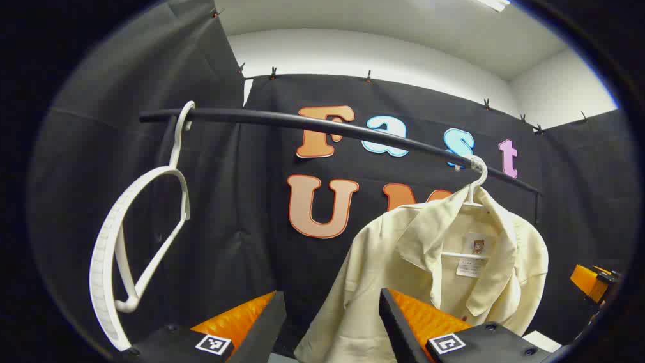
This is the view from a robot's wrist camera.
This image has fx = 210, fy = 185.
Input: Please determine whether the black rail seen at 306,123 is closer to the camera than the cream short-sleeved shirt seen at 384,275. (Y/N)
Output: Y
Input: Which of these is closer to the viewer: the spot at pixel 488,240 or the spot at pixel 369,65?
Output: the spot at pixel 488,240
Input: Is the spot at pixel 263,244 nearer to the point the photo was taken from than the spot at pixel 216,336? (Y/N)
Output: N
